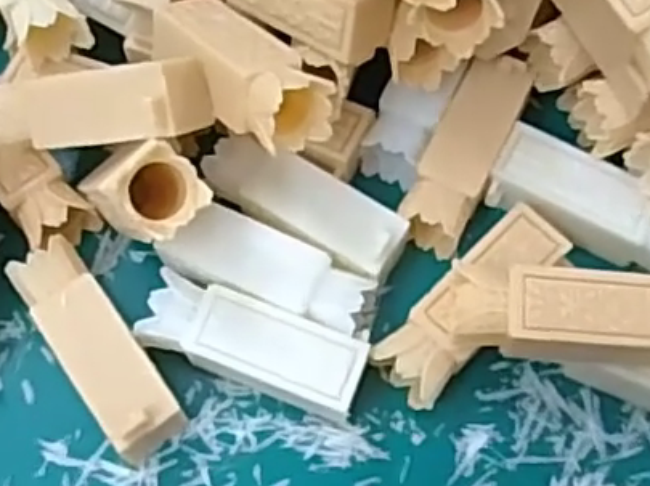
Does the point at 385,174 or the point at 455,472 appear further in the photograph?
the point at 385,174

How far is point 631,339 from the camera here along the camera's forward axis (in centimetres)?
23.3

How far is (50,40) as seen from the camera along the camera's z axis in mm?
284

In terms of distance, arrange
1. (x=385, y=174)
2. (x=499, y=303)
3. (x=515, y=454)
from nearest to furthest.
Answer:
(x=499, y=303), (x=515, y=454), (x=385, y=174)

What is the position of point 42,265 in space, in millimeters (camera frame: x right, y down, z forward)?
(-78, 6, 260)

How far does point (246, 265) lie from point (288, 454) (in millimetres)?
53

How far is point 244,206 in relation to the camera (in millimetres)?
266

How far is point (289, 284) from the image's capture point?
0.852ft

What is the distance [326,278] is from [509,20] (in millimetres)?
92

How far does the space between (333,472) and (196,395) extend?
0.043 metres

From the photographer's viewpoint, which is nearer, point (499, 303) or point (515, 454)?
point (499, 303)

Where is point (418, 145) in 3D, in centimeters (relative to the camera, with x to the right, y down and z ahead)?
(2.7, -2.9, 27.3)

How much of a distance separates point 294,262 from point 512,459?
0.262 feet

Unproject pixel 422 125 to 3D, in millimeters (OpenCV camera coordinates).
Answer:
(29, -35, 277)

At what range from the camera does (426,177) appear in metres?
0.271

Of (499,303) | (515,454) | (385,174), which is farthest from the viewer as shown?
(385,174)

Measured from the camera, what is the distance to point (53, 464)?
0.854 ft

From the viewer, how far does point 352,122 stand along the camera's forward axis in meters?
0.277

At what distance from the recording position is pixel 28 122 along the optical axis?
0.258m

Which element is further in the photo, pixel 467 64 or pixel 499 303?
pixel 467 64

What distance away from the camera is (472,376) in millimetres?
268

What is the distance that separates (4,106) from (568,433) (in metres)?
0.180

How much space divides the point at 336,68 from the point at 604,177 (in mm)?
83
